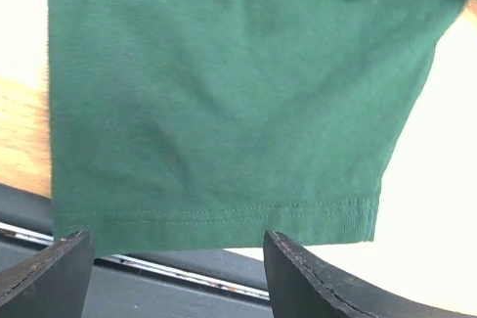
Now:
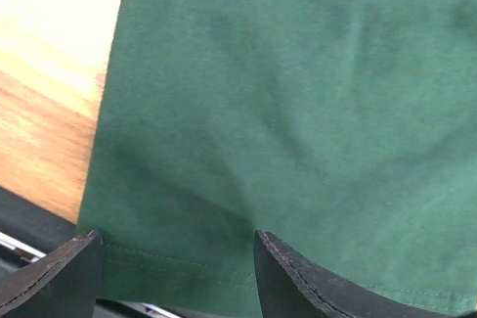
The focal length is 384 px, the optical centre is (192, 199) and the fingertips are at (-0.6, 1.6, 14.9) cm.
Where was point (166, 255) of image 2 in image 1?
[126, 209]
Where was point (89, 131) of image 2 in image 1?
[42, 118]
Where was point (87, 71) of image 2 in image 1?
[31, 69]
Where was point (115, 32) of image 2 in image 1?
[48, 33]
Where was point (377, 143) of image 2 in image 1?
[277, 88]
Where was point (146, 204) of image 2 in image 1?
[101, 170]
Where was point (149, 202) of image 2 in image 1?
[103, 168]
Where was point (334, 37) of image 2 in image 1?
[224, 9]
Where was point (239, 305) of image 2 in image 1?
[193, 239]
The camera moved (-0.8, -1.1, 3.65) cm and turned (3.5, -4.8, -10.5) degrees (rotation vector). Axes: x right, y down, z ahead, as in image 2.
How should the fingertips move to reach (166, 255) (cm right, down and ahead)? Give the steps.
Match in image 1: (126, 209)
Lens distortion: small
Without the rotation = (126, 209) rotated by (-3.5, 4.8, 10.5) degrees = (156, 223)
Disparity in y = 223 − 255 = -32 px
Pixels from centre = 223 − 199 = 24 px
Depth = (focal length × move down − pixels from centre × move ahead) / disparity = (384 × (-1.1) − 24 × 3.65) / (-32) = (-422.4 − 87.6) / (-32) = -510 / (-32) = 15.9 cm
Right of the camera = (x − centre x) × depth / focal length = (166 − 192) × 15.9 / 384 = -1.1 cm
Down from the camera = (y − centre y) × depth / focal length = (255 − 199) × 15.9 / 384 = 2.3 cm
From the fingertips = (right, down, depth) − fingertips = (-1.1, 2.3, 15.9) − (-0.6, 1.6, 14.9) = (-0.5, 0.7, 1.0) cm
Between the fingers? maybe
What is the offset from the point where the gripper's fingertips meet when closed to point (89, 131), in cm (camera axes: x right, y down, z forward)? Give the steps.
Match in image 1: (42, 118)
Lens distortion: small
Without the rotation = (42, 118) rotated by (-3.5, 4.8, 10.5) degrees = (94, 122)
Disparity in y = 122 − 131 = -9 px, too small to triangulate
Estimated depth ≈ 14.2 cm
Right of the camera = (x − centre x) × depth / focal length = (89 − 192) × 14.2 / 384 = -3.8 cm
Down from the camera = (y − centre y) × depth / focal length = (131 − 199) × 14.2 / 384 = -2.5 cm
From the fingertips = (right, down, depth) − fingertips = (-3.8, -2.5, 14.2) − (-0.6, 1.6, 14.9) = (-3.2, -4.1, -0.7) cm
Between the fingers? no
